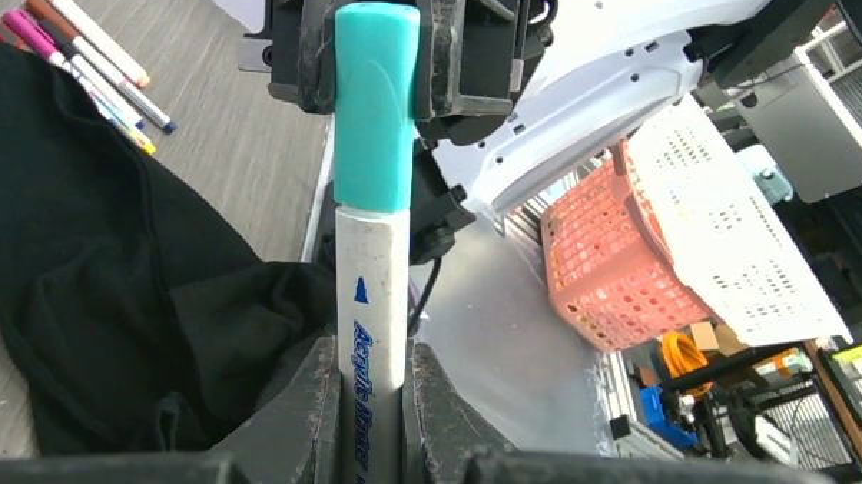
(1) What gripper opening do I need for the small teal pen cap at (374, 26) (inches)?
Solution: Around 0.4 in across.
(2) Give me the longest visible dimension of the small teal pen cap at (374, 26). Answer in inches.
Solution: It's 1.2 in long.
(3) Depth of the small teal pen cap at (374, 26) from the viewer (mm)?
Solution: It's 85 mm away.
